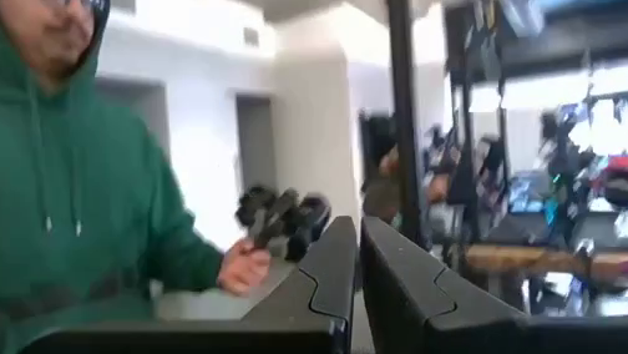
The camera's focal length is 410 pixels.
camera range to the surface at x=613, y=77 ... 3.4 m
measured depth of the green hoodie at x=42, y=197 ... 0.6 m
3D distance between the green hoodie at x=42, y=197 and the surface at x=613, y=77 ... 4.2 m
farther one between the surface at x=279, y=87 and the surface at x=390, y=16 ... the surface at x=279, y=87
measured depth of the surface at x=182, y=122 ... 4.1 m
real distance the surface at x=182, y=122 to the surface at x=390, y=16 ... 3.7 m
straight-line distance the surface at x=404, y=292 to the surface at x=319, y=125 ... 4.7 m
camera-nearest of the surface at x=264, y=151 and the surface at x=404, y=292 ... the surface at x=404, y=292
